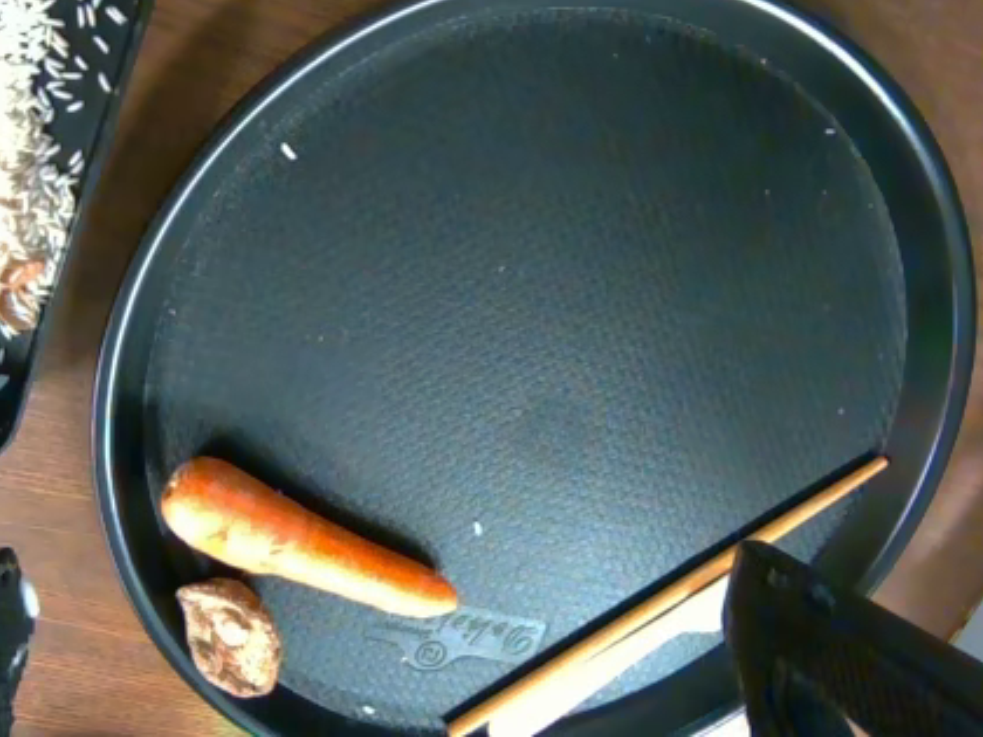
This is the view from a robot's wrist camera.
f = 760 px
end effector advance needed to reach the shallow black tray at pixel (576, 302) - 21 cm
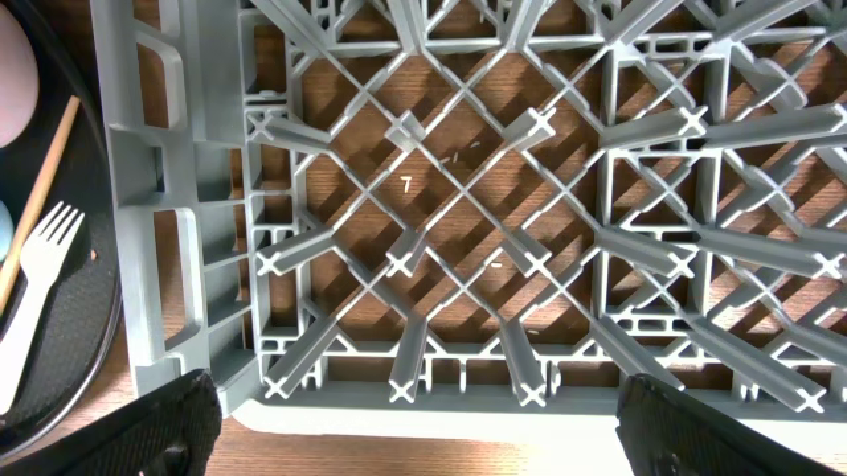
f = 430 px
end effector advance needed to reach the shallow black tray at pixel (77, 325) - 16 cm
